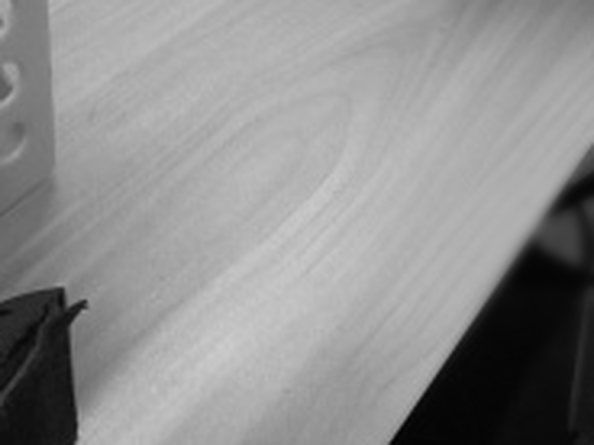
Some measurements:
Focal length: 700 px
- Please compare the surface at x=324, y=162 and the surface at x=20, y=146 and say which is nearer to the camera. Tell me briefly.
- It looks like the surface at x=20, y=146 is nearer.
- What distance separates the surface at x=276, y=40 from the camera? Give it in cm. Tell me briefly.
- It's about 20.8 cm away.
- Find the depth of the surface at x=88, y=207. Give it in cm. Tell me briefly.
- The depth is 16.0 cm.
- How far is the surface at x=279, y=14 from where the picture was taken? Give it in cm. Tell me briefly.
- Its depth is about 21.6 cm.
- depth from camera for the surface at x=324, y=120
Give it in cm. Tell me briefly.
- The surface at x=324, y=120 sits about 19.3 cm away.
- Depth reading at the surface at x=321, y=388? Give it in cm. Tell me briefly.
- Roughly 14.5 cm.
